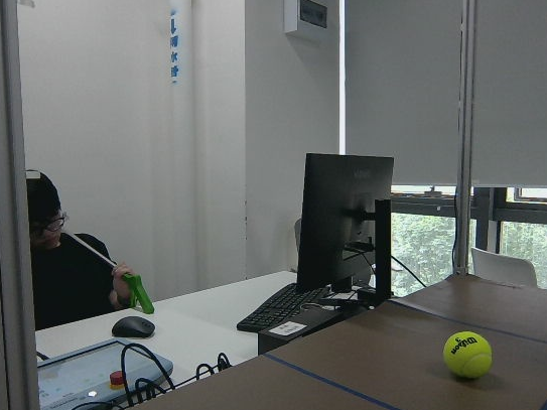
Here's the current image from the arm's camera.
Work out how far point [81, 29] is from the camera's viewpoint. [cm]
244.8 centimeters
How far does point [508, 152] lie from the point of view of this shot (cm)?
249.6 centimeters
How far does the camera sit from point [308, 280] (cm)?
106.3 centimeters
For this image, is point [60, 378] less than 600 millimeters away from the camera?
Nope
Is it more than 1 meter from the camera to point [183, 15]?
Yep
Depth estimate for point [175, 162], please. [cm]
261.9 centimeters
